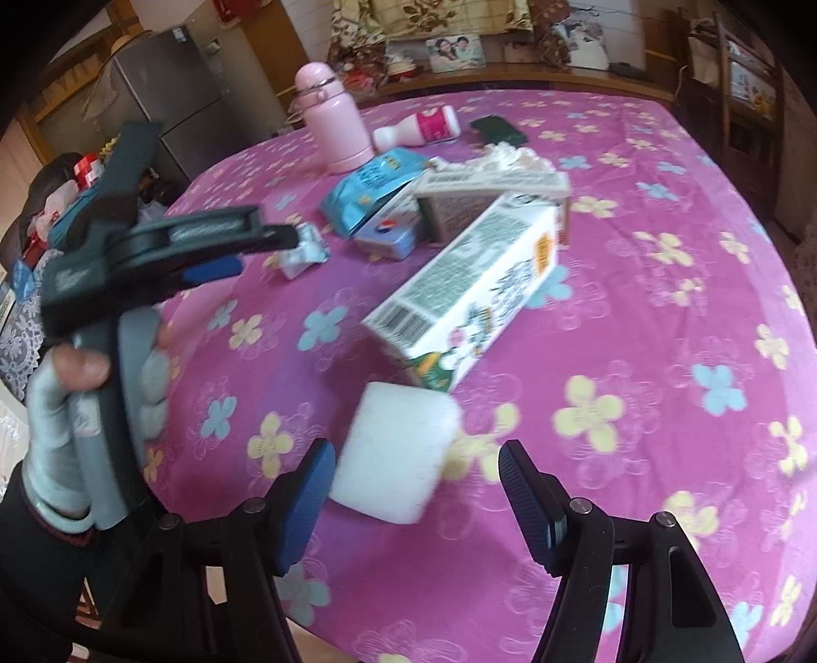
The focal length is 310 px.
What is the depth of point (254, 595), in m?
0.043
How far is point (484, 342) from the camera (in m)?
0.155
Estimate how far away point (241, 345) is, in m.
0.233
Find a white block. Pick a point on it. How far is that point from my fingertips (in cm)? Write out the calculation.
Where the fingertips would meet: at (416, 446), depth ~ 12.9 cm
White block: at (396, 452), depth ~ 12.2 cm
Ahead = object depth - fingertip depth = 12.2 - 12.9 = -0.7 cm
Right of the fingertips ~ -0.8 cm
Down from the fingertips ~ 0.1 cm
Total distance = sqrt(ahead**2 + right**2 + down**2) = sqrt((-0.7)**2 + (-0.8)**2 + 0.1**2) = 1.1 cm
